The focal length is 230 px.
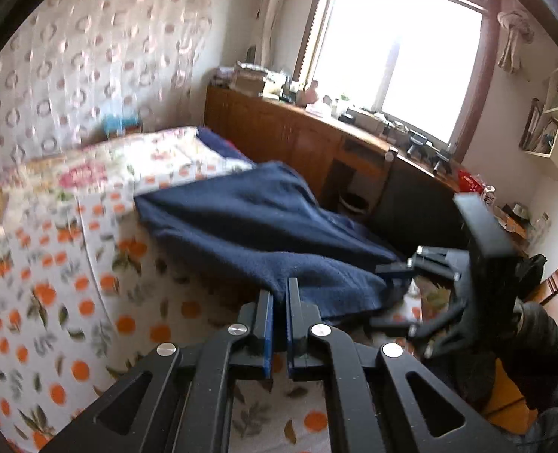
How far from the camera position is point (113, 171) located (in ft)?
2.673

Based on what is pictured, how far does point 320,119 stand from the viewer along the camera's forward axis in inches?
53.64

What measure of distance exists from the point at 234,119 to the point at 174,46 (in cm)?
91.9

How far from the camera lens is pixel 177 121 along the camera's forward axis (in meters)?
1.898

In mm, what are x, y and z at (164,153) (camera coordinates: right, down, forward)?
(-580, -368, 1031)

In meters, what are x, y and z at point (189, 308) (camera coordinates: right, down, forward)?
(-0.092, 0.085, 0.216)

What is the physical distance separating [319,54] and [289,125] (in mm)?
863

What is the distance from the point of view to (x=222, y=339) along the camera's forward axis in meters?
0.071

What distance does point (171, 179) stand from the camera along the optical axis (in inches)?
15.36

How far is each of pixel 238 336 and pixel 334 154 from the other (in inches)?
56.61

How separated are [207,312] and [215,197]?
5.98 inches

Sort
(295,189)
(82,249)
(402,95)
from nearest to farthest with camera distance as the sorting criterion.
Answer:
1. (82,249)
2. (295,189)
3. (402,95)

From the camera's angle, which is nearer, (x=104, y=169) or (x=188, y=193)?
(x=188, y=193)

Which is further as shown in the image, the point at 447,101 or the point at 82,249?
the point at 447,101

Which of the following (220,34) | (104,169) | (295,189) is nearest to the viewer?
(295,189)

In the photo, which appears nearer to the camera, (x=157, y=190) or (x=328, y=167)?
(x=157, y=190)

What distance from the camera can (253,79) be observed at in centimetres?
154.0

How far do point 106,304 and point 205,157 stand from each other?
3.322 ft

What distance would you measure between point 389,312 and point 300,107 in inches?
64.63

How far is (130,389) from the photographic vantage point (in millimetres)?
43

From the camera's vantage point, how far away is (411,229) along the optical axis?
73.9cm

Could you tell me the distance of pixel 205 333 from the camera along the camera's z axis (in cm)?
20.0

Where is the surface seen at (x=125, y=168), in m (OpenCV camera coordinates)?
(-0.684, -0.259, 0.846)
